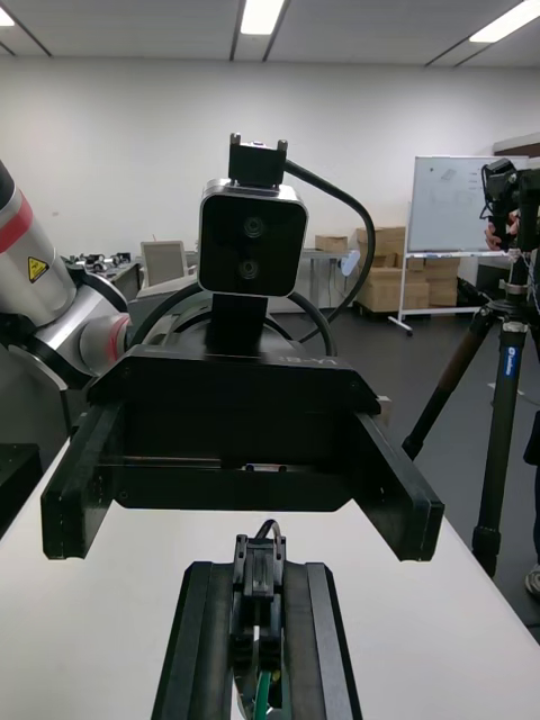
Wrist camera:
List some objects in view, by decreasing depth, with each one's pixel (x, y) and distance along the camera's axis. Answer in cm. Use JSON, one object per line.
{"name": "cardboard box", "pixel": [442, 293], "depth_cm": 454.9}
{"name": "cardboard box", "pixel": [326, 243], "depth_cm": 454.7}
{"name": "cardboard box", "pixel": [416, 294], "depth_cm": 452.6}
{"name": "cardboard box", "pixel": [378, 297], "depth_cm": 452.2}
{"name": "cardboard box", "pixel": [388, 241], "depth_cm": 449.0}
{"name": "cardboard box", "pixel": [442, 269], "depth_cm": 448.7}
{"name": "cardboard box", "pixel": [416, 264], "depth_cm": 446.8}
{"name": "whiteboard", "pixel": [448, 203], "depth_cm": 420.8}
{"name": "black tripod", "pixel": [506, 189], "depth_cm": 88.9}

